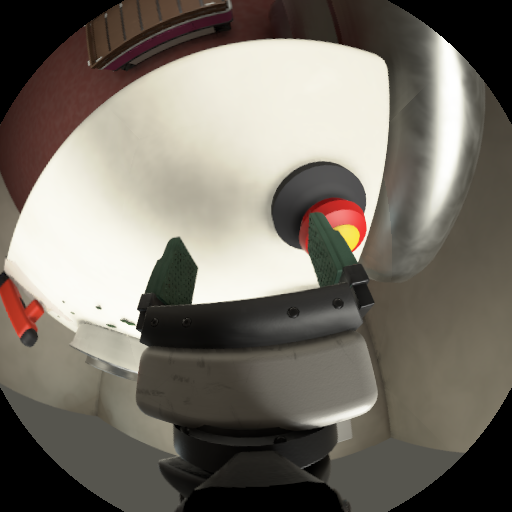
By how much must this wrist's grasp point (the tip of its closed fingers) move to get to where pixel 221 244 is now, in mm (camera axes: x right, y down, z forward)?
(-40, -6, 102)

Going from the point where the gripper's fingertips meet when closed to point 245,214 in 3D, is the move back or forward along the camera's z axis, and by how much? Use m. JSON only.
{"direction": "forward", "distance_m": 0.069}

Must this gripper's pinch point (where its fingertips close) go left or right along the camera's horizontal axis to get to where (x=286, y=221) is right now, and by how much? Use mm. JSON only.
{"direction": "right", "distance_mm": 40}

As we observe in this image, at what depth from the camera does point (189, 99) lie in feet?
0.333

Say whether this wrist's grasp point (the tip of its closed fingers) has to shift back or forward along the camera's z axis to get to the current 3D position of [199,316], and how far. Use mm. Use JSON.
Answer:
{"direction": "back", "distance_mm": 65}

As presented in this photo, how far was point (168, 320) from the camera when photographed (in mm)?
66

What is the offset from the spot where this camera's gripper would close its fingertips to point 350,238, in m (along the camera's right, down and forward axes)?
(0.095, -0.006, 0.013)

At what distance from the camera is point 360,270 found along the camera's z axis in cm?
7.3

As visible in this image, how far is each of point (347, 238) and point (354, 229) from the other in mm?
11

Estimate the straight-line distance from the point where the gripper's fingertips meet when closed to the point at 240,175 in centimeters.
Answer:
8.1

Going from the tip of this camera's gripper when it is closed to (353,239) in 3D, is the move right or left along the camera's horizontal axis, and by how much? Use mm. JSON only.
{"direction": "right", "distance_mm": 99}

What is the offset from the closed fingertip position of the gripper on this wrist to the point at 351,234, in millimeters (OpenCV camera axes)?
(94, -10, 10)

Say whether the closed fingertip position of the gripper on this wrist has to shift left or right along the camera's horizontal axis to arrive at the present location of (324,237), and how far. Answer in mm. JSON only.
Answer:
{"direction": "right", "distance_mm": 47}

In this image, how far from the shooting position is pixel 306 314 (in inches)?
2.34

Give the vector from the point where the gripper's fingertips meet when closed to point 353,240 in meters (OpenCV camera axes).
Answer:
(0.099, -0.005, 0.015)

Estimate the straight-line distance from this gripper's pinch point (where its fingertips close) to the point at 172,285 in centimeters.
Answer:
6.2

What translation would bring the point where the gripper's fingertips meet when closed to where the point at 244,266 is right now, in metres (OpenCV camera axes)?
(-0.011, 0.026, 0.137)

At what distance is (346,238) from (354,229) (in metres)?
0.012

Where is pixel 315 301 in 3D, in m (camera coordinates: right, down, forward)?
(0.023, 0.017, 0.062)

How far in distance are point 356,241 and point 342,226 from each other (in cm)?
2.8
